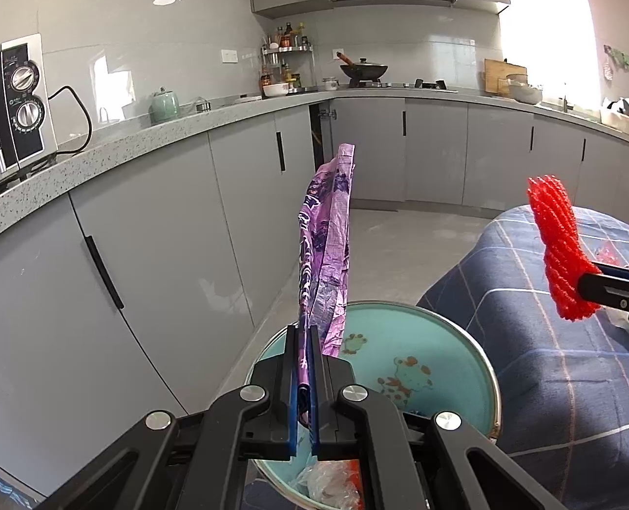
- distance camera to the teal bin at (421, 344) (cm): 30.6
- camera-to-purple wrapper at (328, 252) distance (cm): 17.3
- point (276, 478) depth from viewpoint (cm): 16.6
